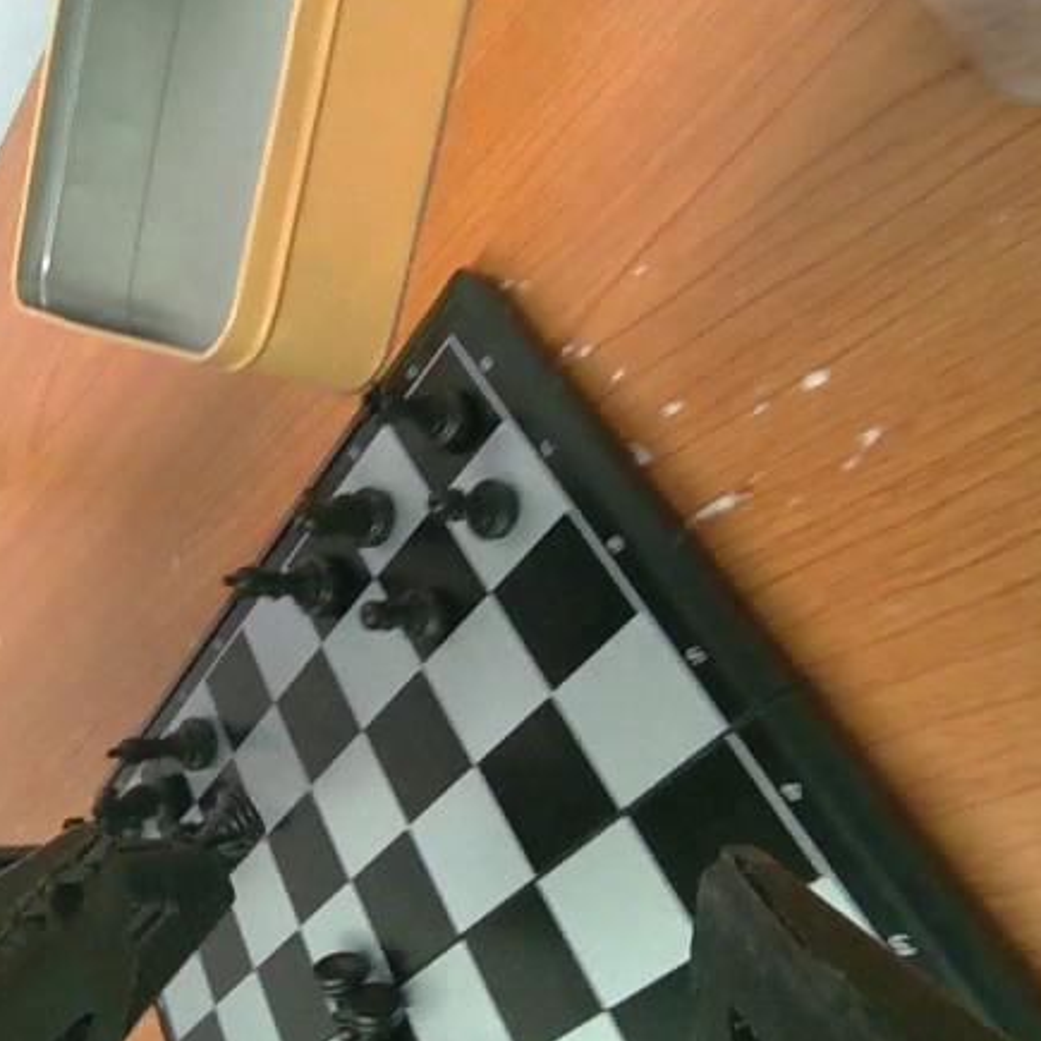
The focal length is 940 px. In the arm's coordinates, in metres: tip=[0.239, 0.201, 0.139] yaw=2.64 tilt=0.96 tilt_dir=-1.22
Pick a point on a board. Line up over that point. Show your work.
Board: pixel (496, 807)
Spot straight below the gripper: (909, 762)
Offset right in the picture ≈ -0.092 m
Offset up in the picture ≈ -0.017 m
Picture right, in the arm's axes = (cos(yaw), sin(yaw)) = (cos(2.64), sin(2.64)) = (-0.877, 0.481)
Picture up, in the arm's axes = (-sin(yaw), cos(yaw)) = (-0.481, -0.877)
Move = offset right * picture right + offset up * picture up = -0.092 * (-0.877, 0.481) + (-0.017) * (-0.481, -0.877) = (0.089, -0.029) m
Target = tip + move = (0.239, 0.201) + (0.089, -0.029) = (0.328, 0.172) m
Distance to move = sqrt(0.089^2 + (-0.029)^2) = 0.094 m
Lined up to begin with (within 0.02 m)? 0.094 >= 0.02, so no
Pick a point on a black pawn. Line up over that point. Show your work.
Black pawn: pixel (491, 508)
Spot straight below the gripper: (909, 762)
Offset right in the picture ≈ -0.085 m
Offset up in the picture ≈ 0.057 m
Picture right, in the arm's axes = (cos(yaw), sin(yaw)) = (cos(2.64), sin(2.64)) = (-0.877, 0.481)
Picture up, in the arm's axes = (-sin(yaw), cos(yaw)) = (-0.481, -0.877)
Move = offset right * picture right + offset up * picture up = -0.085 * (-0.877, 0.481) + 0.057 * (-0.481, -0.877) = (0.047, -0.091) m
Target = tip + move = (0.239, 0.201) + (0.047, -0.091) = (0.286, 0.110) m
Distance to move = sqrt(0.047^2 + (-0.091)^2) = 0.102 m
Lined up to begin with (within 0.02 m)? 0.102 >= 0.02, so no
